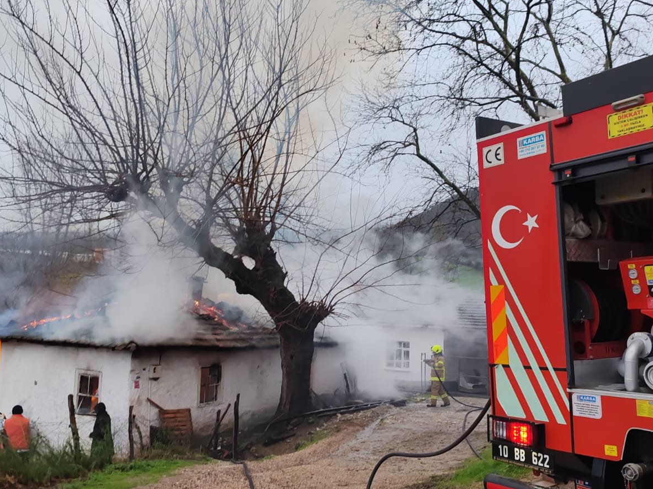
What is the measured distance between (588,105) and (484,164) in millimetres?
873

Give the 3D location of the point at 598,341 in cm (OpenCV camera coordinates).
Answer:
(198, 71, 419)

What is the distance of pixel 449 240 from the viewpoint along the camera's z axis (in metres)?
12.2

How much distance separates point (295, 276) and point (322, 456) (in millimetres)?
6426

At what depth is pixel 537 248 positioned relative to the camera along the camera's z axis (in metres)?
4.04

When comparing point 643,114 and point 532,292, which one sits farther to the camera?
point 532,292

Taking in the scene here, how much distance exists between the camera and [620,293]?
4389mm

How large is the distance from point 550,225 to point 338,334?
14374 mm

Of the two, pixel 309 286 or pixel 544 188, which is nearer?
pixel 544 188

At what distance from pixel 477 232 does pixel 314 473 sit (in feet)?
18.8

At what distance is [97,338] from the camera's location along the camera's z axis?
12.4m

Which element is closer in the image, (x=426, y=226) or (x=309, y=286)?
(x=426, y=226)

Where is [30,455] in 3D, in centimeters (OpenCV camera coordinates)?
(-384, 274, 731)

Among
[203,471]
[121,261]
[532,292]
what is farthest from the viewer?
[121,261]

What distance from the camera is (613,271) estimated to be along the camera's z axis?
4.52 m

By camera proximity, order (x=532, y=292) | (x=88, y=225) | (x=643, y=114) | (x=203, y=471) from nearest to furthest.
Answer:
1. (x=643, y=114)
2. (x=532, y=292)
3. (x=203, y=471)
4. (x=88, y=225)

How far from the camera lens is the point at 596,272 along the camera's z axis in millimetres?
4454

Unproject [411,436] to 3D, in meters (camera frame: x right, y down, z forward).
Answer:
(1.43, 3.24, 9.61)

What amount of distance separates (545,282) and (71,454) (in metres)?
6.93

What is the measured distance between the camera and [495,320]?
428 centimetres

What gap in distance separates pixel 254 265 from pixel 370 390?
834 cm

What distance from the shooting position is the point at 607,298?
14.1ft

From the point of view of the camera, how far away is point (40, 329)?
14160mm
